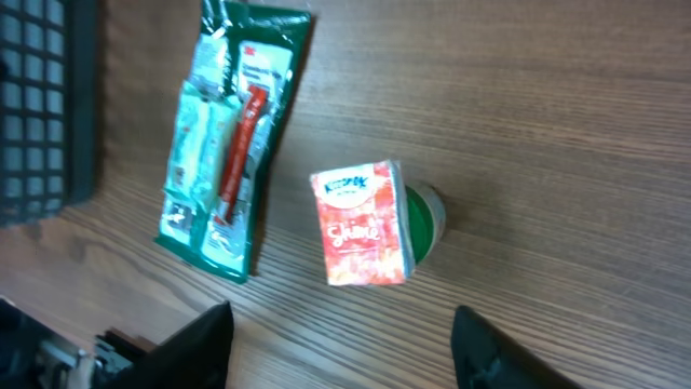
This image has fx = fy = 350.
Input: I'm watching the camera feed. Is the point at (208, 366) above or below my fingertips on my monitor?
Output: below
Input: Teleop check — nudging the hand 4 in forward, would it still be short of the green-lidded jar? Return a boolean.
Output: true
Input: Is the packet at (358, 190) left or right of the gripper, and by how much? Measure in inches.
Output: right: 0.4
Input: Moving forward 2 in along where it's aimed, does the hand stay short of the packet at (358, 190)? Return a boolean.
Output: true
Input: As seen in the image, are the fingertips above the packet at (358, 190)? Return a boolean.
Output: false
